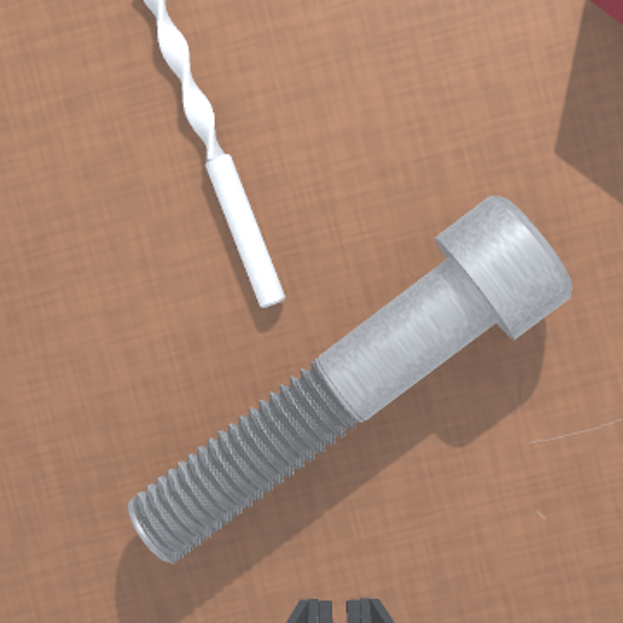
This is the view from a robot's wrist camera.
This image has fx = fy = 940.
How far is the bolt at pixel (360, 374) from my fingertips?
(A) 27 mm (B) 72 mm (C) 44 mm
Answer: (B)
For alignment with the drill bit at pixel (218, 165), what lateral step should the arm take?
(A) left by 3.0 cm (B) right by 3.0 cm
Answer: (A)
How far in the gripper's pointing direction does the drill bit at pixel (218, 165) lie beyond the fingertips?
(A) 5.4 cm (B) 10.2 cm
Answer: (B)
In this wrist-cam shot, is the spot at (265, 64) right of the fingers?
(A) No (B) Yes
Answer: (A)
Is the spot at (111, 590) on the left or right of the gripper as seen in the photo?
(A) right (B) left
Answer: (B)
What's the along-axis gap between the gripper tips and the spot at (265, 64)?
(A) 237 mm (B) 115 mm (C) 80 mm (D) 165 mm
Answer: (B)
